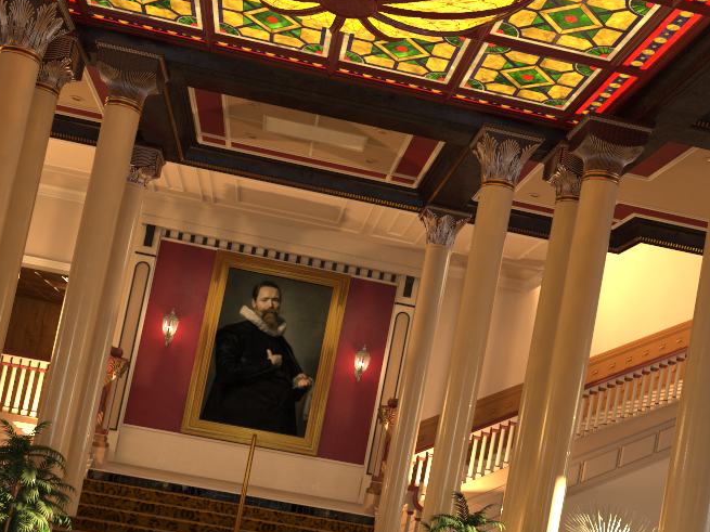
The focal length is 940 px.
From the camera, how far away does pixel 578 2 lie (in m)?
7.93

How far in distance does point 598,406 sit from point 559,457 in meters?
5.93

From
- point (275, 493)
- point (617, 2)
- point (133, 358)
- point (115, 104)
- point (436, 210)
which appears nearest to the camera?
point (617, 2)

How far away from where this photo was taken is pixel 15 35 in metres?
8.88

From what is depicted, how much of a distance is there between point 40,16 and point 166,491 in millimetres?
6900

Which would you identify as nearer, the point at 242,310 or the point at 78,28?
the point at 78,28

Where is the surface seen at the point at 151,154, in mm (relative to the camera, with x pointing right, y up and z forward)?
(-2697, 1440, 12796)

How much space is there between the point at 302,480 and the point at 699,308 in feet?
44.8

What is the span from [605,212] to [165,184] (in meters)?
9.12

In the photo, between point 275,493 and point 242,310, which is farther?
point 242,310

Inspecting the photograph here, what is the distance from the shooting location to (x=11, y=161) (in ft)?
28.7

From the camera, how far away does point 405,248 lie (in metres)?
17.7

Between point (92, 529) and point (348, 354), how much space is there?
6851 mm

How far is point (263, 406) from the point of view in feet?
56.7

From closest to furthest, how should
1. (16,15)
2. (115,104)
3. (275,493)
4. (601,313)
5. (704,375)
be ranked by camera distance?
(704,375) < (16,15) < (115,104) < (275,493) < (601,313)

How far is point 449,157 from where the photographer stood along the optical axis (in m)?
11.8

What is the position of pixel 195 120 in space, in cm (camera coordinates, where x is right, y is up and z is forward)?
(-204, 182, 1241)

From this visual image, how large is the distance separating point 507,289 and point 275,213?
4865mm

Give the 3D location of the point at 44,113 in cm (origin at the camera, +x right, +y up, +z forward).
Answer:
(-308, 148, 969)

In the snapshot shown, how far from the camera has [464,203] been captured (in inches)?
504

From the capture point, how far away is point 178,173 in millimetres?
15420

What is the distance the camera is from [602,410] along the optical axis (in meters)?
18.2

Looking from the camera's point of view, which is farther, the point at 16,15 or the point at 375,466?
the point at 375,466
